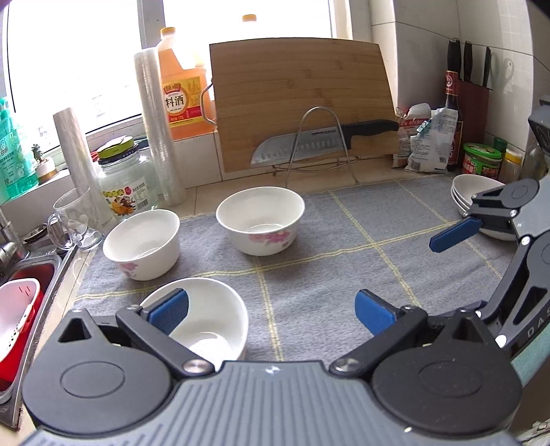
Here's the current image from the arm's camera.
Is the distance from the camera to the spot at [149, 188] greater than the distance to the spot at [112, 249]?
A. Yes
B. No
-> A.
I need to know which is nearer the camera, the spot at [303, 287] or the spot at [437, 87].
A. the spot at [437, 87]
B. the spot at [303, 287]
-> B.
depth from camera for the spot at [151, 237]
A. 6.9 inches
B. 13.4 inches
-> B.
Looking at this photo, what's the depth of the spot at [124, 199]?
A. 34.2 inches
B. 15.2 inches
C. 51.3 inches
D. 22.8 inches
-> B.
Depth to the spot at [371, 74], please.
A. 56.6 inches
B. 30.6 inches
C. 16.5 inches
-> C.
